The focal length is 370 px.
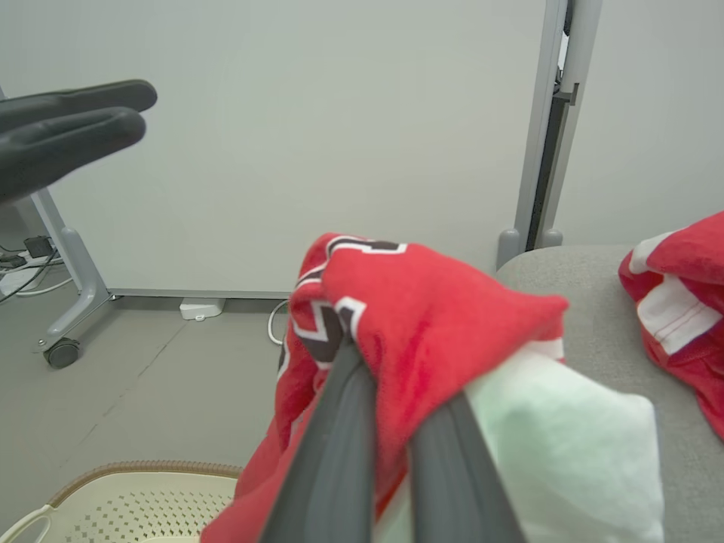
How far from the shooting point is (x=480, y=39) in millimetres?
537

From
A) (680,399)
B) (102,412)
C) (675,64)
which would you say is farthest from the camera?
(102,412)

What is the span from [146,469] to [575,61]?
812 mm

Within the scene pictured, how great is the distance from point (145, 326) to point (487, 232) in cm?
82.7

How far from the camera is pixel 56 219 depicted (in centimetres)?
85.4

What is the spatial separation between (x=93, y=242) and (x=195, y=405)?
0.459 m

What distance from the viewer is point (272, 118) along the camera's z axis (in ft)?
2.151

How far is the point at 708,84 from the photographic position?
503mm

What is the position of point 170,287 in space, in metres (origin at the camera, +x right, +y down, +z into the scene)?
(-0.451, 0.038, 0.914)

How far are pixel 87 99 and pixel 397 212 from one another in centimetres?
60.3

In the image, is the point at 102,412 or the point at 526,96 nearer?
the point at 526,96

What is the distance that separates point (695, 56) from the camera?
1.603 ft

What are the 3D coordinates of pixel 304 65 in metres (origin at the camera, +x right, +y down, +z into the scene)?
(-0.093, -0.334, 0.600)

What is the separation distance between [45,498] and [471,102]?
922 millimetres

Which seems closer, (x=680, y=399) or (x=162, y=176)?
(x=680, y=399)

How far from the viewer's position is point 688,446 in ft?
0.647

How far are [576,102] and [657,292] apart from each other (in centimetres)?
45.2

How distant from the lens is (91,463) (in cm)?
63.4

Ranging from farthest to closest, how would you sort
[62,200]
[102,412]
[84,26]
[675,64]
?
[62,200], [102,412], [84,26], [675,64]

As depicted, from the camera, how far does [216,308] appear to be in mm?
942

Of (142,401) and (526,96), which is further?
(142,401)

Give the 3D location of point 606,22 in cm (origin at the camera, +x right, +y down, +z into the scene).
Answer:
(35.7, -36.7, 49.2)

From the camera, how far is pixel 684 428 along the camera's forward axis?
0.206 metres
